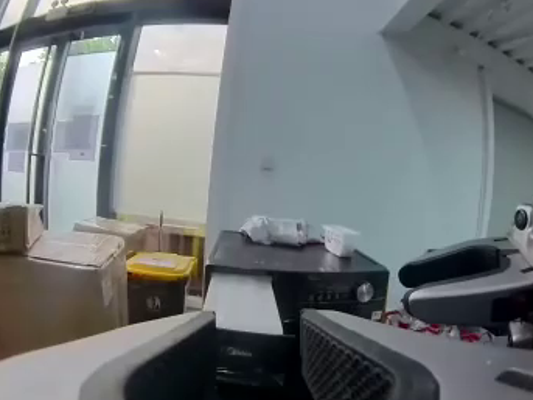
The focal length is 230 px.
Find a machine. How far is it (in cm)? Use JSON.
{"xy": [305, 287], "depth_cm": 66.7}
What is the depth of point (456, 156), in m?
1.64
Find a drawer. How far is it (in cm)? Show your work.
Location: (243, 304)
Opposite edges: (205, 302), (277, 306)
Size in pixels = √((277 − 205)² + (306 − 302)²) = 72 px
Physical size ≈ 16.9 cm
Distance from the camera = focal length × physical size ÷ size in pixels = 230 × 16.9 ÷ 72 = 54.0 cm
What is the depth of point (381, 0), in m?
1.48
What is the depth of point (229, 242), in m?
0.93
